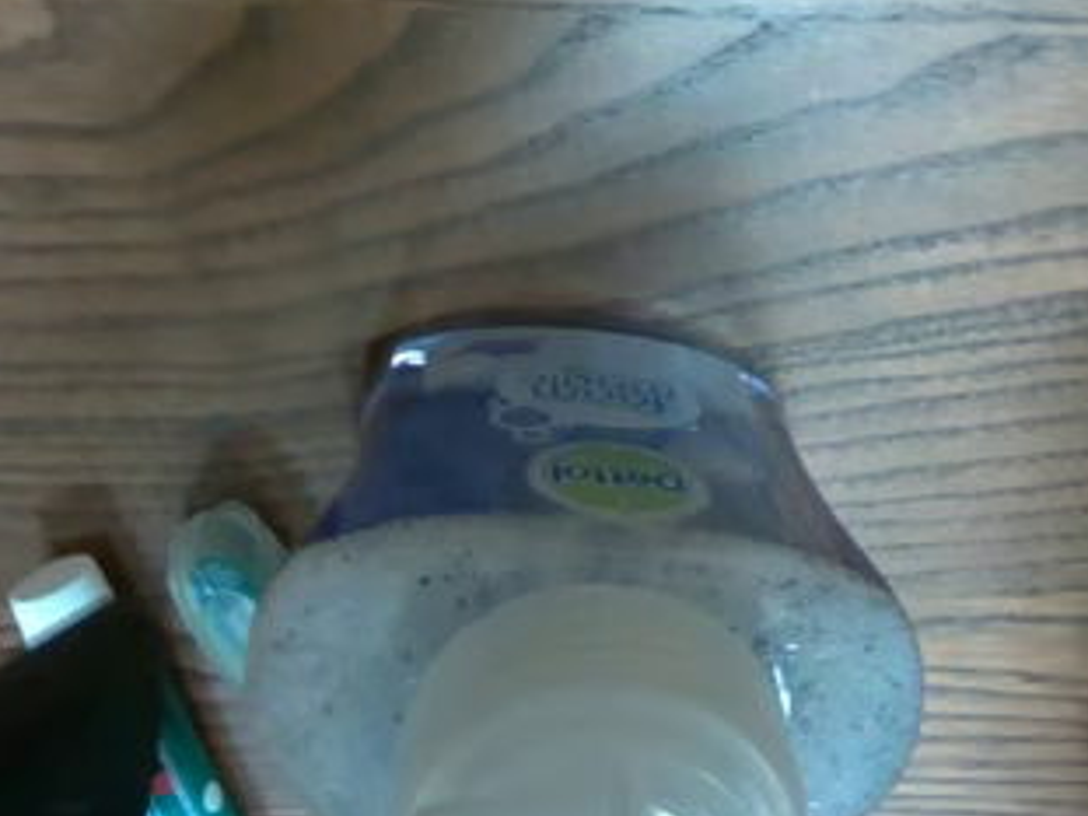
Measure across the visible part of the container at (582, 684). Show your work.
Real size ≈ 7.4 cm
Edges: (264, 598), (893, 598)
Size in pixels = 893 - 264 = 629 px
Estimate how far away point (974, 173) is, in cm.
22.5
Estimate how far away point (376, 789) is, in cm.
13.0
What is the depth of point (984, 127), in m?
0.22
